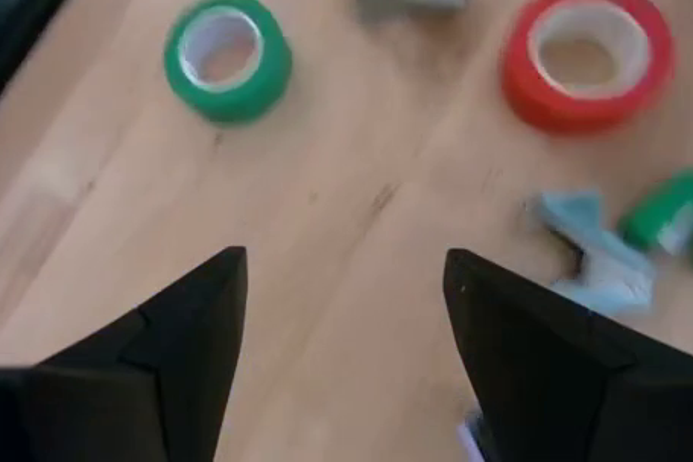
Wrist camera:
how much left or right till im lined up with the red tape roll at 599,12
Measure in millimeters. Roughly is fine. Right 111mm.
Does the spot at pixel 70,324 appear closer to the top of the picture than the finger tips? No.
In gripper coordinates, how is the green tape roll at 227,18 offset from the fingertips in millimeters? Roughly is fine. Left 49mm, up 48mm and forward 159mm.
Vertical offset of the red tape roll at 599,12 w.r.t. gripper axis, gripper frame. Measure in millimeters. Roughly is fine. Up 52mm.
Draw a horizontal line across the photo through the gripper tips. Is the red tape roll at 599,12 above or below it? Above.
